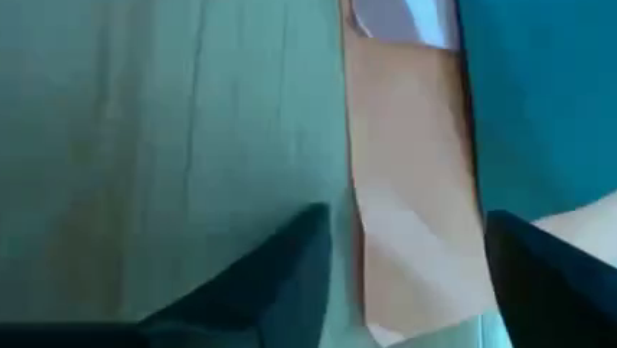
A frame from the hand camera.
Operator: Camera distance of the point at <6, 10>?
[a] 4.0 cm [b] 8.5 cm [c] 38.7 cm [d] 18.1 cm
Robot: b
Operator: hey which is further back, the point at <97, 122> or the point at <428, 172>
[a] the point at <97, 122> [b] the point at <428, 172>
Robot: b
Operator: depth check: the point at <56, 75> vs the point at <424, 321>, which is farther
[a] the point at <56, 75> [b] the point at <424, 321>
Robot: b
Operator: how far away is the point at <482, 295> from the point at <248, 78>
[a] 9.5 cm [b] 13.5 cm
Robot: a
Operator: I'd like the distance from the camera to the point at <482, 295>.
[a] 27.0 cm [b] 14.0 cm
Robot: b
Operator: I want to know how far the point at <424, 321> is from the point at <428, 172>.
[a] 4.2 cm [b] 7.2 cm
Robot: a
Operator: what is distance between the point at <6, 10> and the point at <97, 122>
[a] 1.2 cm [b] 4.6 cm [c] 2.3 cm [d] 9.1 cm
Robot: c
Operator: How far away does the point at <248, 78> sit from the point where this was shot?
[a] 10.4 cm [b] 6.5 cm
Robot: a
